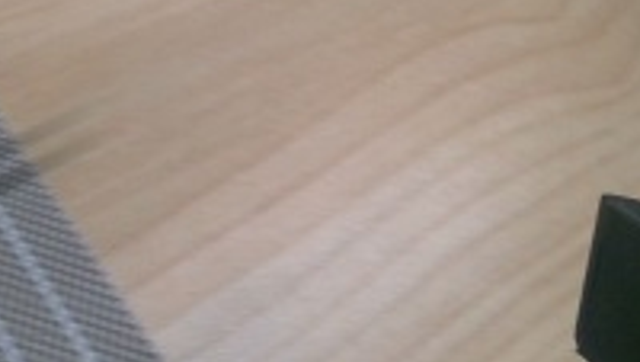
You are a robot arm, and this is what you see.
1. Looking at this photo, is the surface at (251, 315) farther from the camera than the surface at (273, 62)? (yes/no)
No.
2. In this picture, how far from the camera is the surface at (152, 88)?
17.5 cm, roughly.
3. Compute the depth of the surface at (340, 136) in camera coordinates.
Roughly 17.7 cm.
4. If I'm looking through this camera, how far away is the surface at (622, 8)?
About 21.6 cm.
5. How far is the surface at (632, 142) from where the picture was taken?
19.1 cm.
